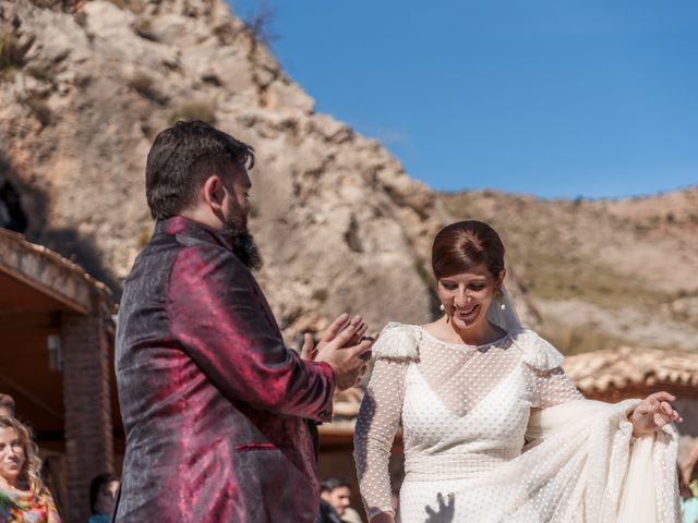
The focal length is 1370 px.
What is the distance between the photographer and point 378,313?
75.3ft

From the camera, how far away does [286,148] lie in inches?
958

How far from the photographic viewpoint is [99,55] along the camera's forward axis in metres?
22.7

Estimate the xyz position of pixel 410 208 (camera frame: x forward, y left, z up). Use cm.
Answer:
(2714, -122, 105)

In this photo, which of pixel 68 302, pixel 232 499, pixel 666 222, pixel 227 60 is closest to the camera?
pixel 232 499

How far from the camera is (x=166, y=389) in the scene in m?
3.52

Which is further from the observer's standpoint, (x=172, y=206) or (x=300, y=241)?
(x=300, y=241)

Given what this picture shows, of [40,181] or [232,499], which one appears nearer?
[232,499]

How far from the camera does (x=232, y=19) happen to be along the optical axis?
29.1m

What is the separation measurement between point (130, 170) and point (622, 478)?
17.0 meters

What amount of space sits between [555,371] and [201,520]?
2298 millimetres

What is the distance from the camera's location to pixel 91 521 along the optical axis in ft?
29.7

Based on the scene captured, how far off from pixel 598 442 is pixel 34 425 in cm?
1176

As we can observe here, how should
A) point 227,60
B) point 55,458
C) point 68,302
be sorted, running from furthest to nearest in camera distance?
point 227,60 > point 55,458 > point 68,302

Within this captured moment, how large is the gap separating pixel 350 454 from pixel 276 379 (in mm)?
15765

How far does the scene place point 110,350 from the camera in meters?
13.7

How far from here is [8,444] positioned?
6.62 metres

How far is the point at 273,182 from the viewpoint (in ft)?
77.7

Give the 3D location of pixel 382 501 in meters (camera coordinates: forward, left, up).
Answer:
(4.91, -0.12, -0.86)

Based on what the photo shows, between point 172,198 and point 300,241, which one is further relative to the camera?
point 300,241

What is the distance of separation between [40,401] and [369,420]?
10.7m

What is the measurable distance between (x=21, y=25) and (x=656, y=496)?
1853 cm

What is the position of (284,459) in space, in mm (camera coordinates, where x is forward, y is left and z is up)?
(3596, 170, -518)
